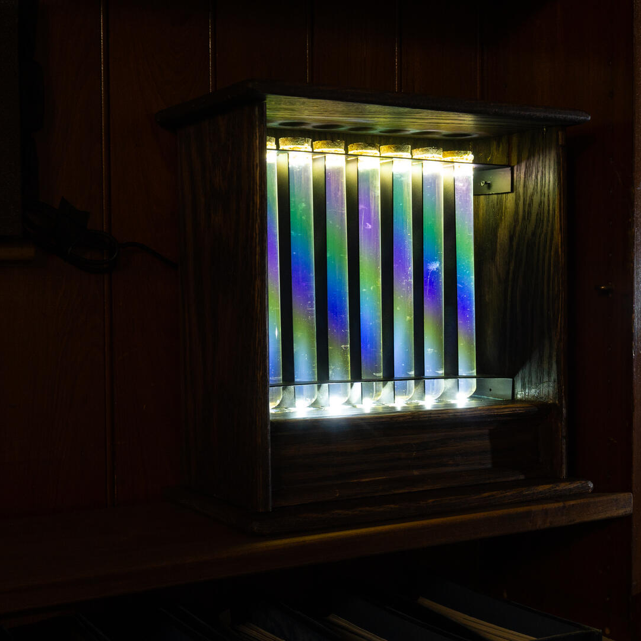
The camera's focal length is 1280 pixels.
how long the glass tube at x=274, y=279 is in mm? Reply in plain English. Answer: Roughly 174mm at its longest.
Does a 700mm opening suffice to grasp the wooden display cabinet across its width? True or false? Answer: True.
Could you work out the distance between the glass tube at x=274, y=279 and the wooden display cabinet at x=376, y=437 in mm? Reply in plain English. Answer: My estimate is 123mm.
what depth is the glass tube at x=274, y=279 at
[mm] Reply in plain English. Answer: I'd estimate 827mm.
